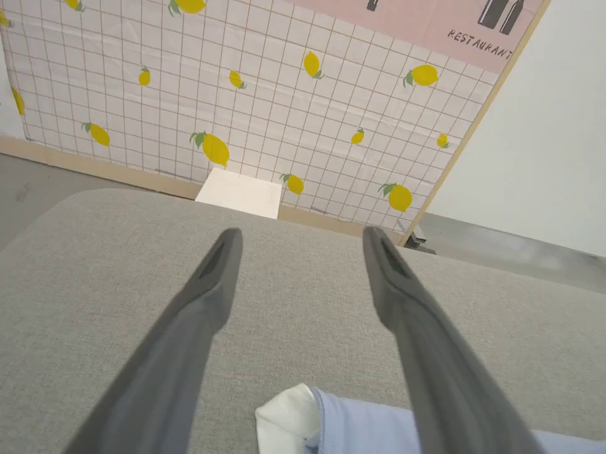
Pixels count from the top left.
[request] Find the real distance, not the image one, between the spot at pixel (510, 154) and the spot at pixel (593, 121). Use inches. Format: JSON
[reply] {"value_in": 10.7}
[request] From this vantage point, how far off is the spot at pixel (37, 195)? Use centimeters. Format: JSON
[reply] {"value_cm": 86.7}
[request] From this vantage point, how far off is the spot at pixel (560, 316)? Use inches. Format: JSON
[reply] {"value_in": 18.8}
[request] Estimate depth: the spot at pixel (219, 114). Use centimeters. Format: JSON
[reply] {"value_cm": 84.2}
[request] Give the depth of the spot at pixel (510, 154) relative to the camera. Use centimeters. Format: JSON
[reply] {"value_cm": 110.2}
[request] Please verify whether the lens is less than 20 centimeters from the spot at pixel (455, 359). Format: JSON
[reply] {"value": true}
